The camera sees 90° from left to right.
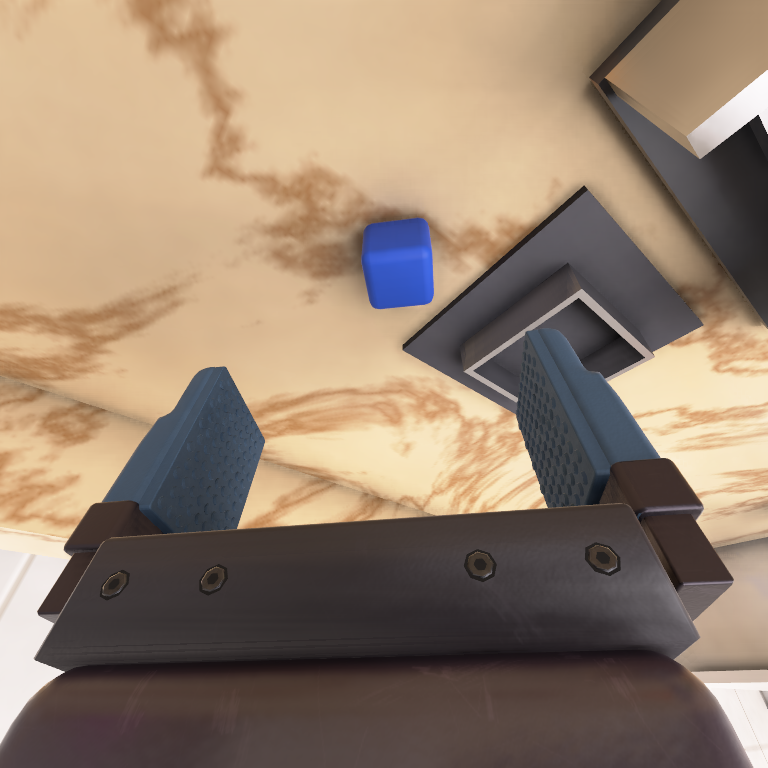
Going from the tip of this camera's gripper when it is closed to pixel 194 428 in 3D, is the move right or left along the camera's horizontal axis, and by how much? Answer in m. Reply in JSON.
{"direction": "left", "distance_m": 0.050}

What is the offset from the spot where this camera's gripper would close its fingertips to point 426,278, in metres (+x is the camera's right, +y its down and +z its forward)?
(0.018, -0.042, 0.009)

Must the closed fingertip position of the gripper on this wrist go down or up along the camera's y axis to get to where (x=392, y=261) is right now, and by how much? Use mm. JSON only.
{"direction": "up", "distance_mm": 46}

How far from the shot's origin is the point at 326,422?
26.1 cm

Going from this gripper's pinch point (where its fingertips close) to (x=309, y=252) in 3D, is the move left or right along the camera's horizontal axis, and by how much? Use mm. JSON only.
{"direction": "left", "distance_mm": 30}

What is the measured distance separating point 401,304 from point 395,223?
3.0cm

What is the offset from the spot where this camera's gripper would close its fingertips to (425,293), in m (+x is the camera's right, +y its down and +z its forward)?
(0.018, -0.038, 0.014)

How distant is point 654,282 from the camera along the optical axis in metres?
0.17

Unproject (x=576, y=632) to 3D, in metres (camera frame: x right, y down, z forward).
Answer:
(0.025, 0.033, 0.050)

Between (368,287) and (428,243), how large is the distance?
0.03 metres

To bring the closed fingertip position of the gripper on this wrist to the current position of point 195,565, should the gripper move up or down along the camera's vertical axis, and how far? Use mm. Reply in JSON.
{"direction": "down", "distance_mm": 28}

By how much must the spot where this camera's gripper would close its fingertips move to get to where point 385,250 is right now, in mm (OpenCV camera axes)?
(2, -50, 4)

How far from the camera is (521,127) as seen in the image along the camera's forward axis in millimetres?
125

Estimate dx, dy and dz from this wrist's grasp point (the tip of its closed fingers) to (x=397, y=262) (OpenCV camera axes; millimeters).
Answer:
(7, -46, 4)

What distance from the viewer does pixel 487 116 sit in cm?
12.3

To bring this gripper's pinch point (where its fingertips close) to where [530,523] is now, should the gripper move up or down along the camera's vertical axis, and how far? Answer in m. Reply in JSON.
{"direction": "down", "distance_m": 0.020}

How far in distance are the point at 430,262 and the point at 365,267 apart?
0.02 meters

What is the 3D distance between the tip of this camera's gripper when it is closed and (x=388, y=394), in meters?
0.10

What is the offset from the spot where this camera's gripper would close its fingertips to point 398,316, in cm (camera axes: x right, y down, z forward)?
(0.9, -3.6, 5.7)

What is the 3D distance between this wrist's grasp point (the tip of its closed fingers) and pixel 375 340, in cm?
7.4
